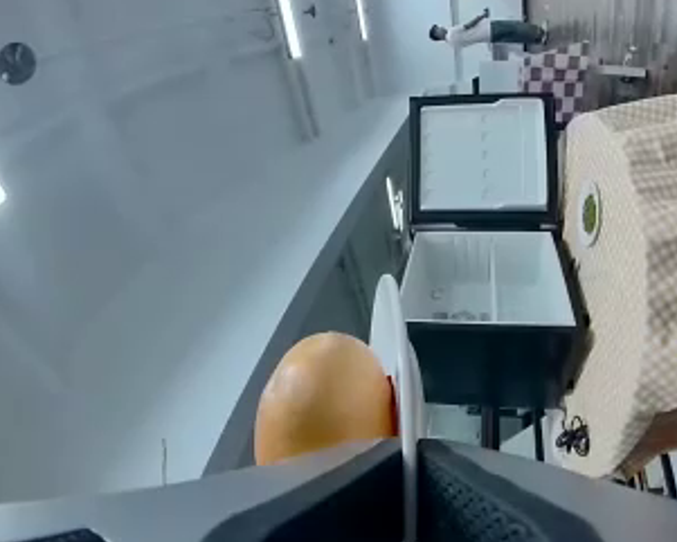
Query: What's the 3D distance the surface at (x=340, y=104) to the orange food near (x=322, y=396)?
(A) 12.85 meters
(B) 5.96 meters
Result: B
Query: What's the depth to the surface at (x=421, y=291)?
(A) 0.51 meters
(B) 1.06 meters
(C) 0.25 meters
Result: B
Query: Identify whichever of the surface at (x=340, y=104) and the orange food near (x=322, y=396) lies farther from the camera.
(A) the surface at (x=340, y=104)
(B) the orange food near (x=322, y=396)
Result: A
